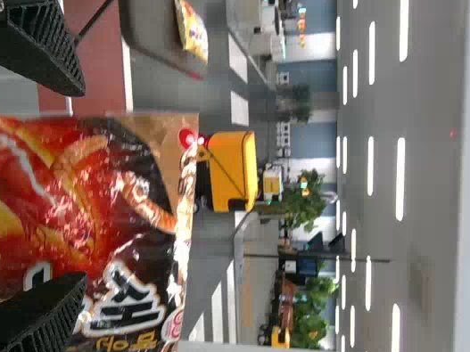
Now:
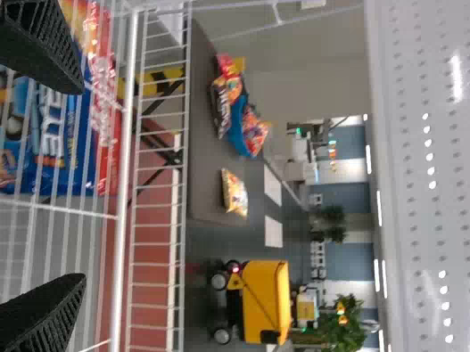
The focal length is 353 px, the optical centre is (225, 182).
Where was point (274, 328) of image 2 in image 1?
[241, 196]
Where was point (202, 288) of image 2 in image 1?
hidden
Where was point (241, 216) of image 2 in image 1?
[201, 59]
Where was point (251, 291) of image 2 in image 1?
[218, 162]
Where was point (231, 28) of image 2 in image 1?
out of view
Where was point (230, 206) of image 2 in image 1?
[187, 43]
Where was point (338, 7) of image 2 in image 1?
out of view
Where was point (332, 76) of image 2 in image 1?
out of view
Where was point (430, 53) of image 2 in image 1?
out of view
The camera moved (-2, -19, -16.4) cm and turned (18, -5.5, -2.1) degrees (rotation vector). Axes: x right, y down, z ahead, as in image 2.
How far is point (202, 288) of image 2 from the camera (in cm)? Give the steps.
In image 1: hidden, so can't triangulate
Depth ≈ 322.5 cm
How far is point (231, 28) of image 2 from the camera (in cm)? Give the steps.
In image 1: out of view, so can't triangulate
Depth ≈ 179.3 cm
